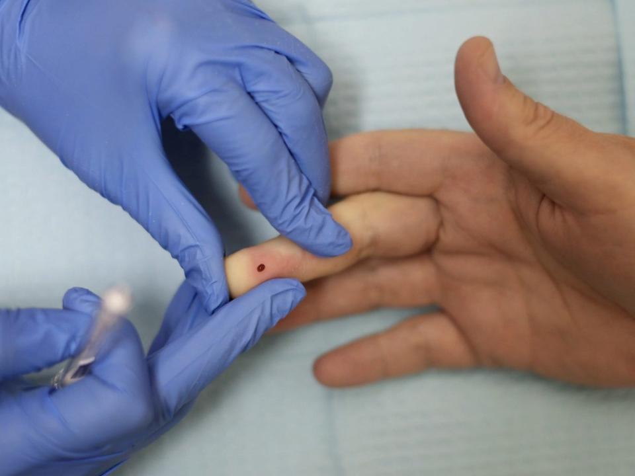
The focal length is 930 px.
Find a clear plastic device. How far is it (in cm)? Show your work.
Position in the image: (98, 332)
Endpoints: (59, 388), (126, 287)
Size in the image = √((126 − 59)² + (388 − 287)²) = 121 px
Actual size ≈ 3.4 cm
Distance = focal length × actual size / size in the image = 930 × 3.4 / 121 = 26.1 cm
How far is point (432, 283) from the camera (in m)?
0.314
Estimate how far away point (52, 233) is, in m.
0.308
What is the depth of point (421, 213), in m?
0.302
